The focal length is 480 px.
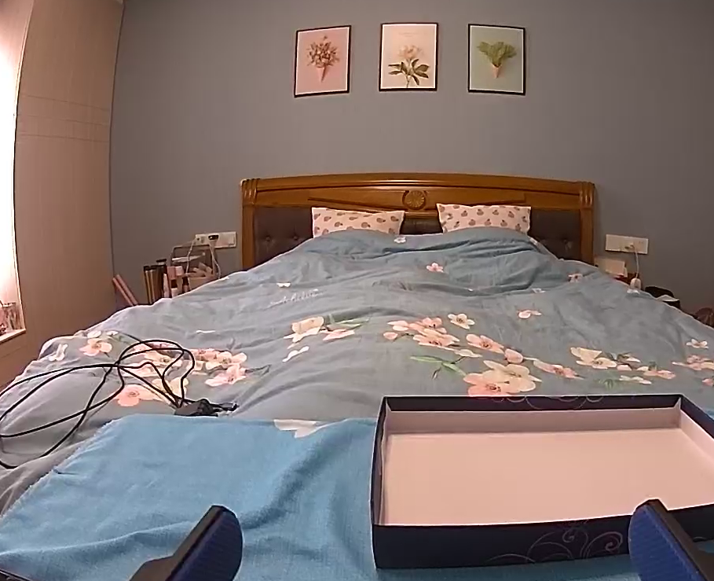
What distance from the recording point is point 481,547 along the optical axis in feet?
0.771

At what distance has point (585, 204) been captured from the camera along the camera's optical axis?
7.293 feet

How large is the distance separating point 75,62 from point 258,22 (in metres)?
1.062

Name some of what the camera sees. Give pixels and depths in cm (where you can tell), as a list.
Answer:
- dark blue box (573, 484): 31.3 cm
- black cord (101, 388)

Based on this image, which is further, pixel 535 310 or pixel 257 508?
pixel 535 310

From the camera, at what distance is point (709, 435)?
0.332 metres

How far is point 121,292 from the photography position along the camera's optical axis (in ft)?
8.841

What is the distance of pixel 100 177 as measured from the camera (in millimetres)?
2569

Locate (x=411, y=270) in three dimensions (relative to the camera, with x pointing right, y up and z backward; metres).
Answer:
(0.192, 0.070, -1.704)

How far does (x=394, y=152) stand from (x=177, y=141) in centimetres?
124.6

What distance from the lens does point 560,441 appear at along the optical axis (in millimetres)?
378

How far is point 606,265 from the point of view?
2.319m

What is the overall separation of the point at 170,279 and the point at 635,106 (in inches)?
103.03

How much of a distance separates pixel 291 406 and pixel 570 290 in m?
1.244

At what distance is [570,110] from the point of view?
7.313 feet

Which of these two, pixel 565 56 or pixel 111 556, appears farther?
pixel 565 56

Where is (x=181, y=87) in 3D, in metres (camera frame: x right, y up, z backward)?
(-1.042, 1.198, -2.521)

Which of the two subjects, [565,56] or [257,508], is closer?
[257,508]
